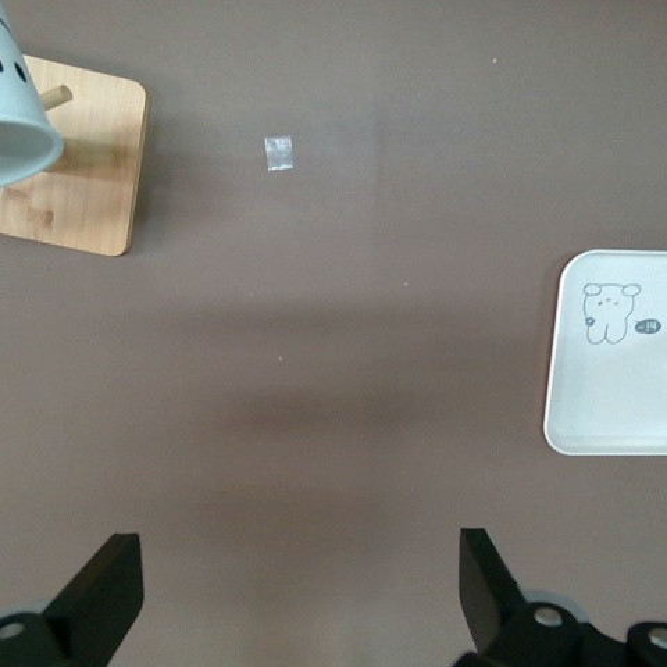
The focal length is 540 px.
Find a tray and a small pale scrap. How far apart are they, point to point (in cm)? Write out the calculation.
Tray: at (637, 313), depth ≈ 54.8 cm
Small pale scrap: at (280, 146), depth ≈ 50.0 cm
Offset across the image ≈ 39.2 cm
Depth offset = 54.8 - 50.0 = 4.8 cm
Total distance = √(offset across the image² + depth offset²) = √(39.2² + 4.8²) = 39.5 cm
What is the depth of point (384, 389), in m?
0.559
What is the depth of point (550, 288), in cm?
54.1
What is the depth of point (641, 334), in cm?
55.4
